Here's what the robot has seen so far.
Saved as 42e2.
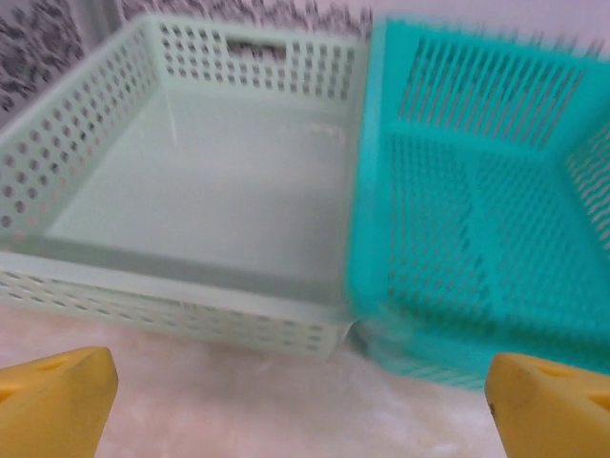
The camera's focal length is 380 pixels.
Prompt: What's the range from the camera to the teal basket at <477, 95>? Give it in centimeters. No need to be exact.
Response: 39 cm

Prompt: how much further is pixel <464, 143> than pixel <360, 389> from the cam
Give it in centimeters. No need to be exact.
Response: 18 cm

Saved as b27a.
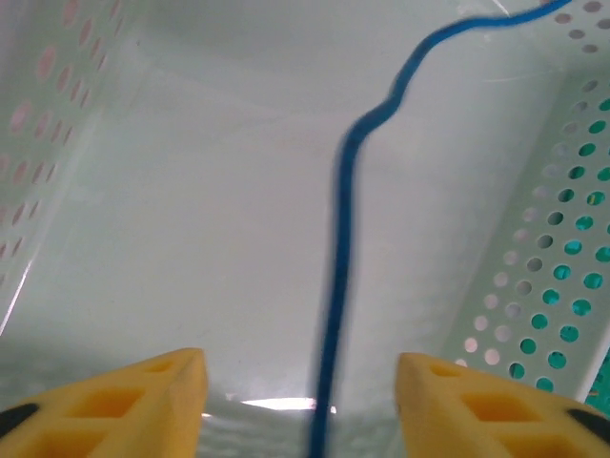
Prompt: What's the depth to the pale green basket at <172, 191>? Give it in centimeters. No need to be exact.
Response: 17 cm

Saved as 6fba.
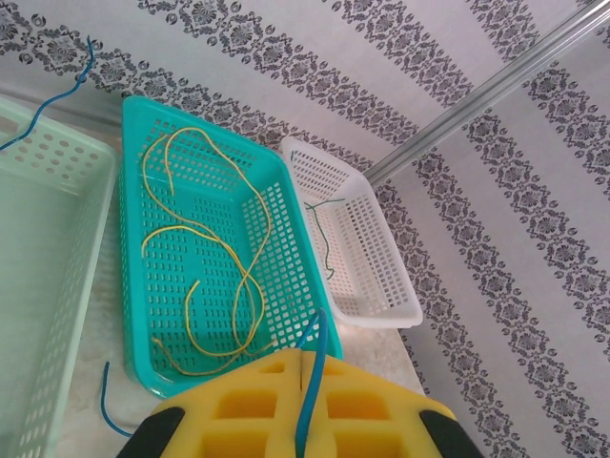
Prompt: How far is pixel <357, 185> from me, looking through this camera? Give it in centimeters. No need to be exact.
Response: 81 cm

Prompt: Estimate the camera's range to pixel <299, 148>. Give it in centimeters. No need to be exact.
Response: 69 cm

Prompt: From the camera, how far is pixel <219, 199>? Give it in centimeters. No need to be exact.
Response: 61 cm

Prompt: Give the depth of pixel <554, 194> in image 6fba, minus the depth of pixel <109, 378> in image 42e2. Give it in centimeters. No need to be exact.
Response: 60 cm

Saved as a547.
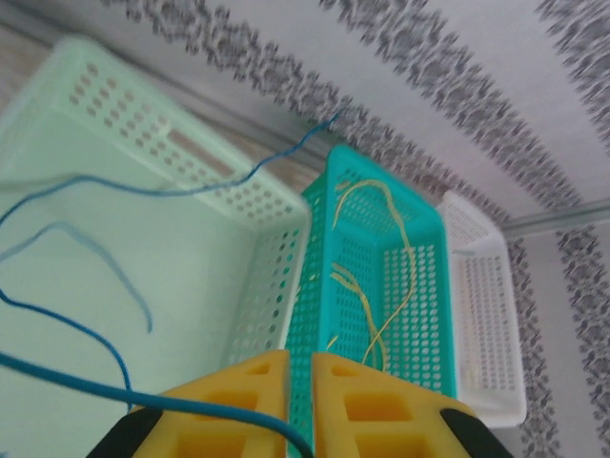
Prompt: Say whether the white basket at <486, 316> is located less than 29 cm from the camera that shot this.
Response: no

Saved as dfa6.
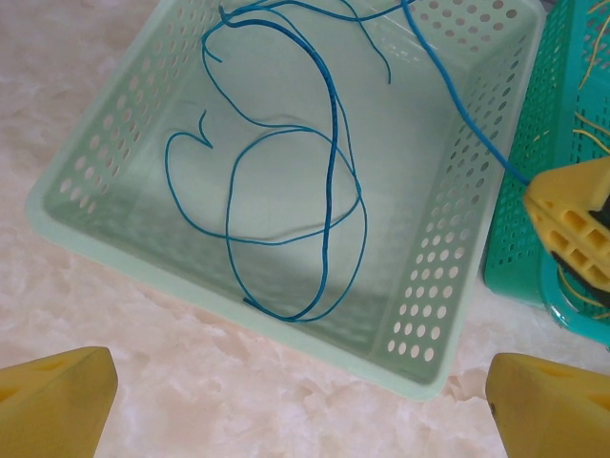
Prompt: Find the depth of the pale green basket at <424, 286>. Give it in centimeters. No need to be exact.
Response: 28 cm

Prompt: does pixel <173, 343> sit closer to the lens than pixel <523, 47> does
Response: yes

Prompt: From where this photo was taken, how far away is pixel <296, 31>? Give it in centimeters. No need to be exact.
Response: 34 cm

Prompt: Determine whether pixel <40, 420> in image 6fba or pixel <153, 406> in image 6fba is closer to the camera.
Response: pixel <40, 420> in image 6fba

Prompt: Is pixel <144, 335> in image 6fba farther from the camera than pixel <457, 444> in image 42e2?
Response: yes

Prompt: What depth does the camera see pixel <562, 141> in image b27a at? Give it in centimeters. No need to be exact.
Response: 23 cm

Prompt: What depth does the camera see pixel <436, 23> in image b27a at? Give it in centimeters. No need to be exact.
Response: 21 cm

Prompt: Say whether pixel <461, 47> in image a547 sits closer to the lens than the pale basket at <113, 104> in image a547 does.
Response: no

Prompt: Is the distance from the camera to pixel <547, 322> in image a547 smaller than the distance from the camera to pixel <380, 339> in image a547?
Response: no

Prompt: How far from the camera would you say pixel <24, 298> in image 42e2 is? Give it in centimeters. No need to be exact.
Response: 24 cm

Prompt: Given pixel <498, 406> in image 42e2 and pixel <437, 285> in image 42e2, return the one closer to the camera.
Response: pixel <498, 406> in image 42e2

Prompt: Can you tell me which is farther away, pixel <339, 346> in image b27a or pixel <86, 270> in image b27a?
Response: pixel <339, 346> in image b27a

